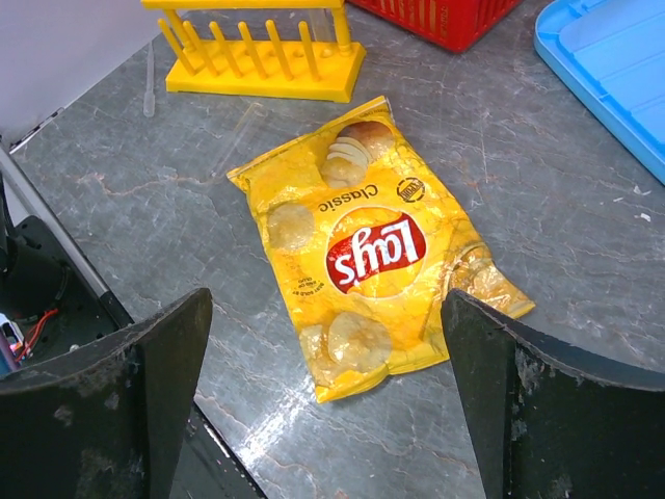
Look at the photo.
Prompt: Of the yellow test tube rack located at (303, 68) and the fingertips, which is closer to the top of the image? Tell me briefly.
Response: The yellow test tube rack located at (303, 68) is closer to the top edge than the fingertips.

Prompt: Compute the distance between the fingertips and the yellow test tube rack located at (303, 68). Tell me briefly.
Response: It measures 37.4 centimetres.

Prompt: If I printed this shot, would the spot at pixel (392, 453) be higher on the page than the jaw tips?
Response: No.

